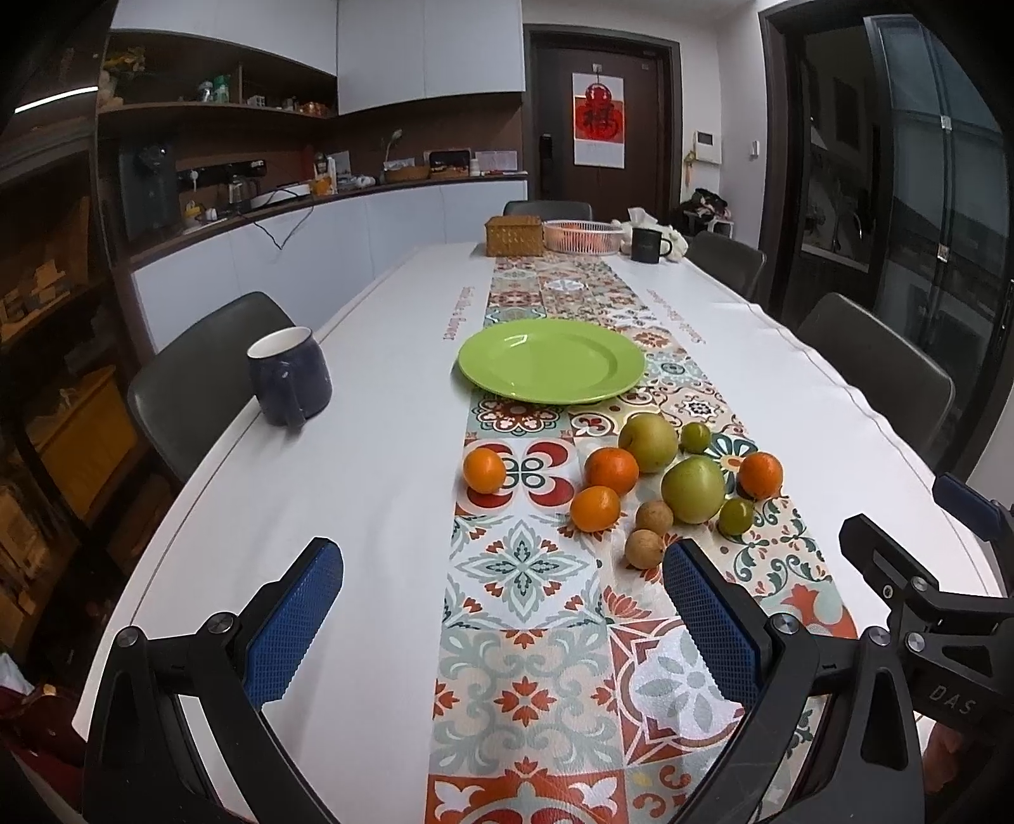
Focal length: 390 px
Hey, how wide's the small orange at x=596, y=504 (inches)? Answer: approx. 1.4 in
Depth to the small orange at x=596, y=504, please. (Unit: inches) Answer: approx. 10.1 in
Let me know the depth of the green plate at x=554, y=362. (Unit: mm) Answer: approx. 465 mm
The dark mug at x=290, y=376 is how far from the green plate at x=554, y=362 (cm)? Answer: approx. 30.1 cm
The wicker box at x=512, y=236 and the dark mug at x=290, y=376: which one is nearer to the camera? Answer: the dark mug
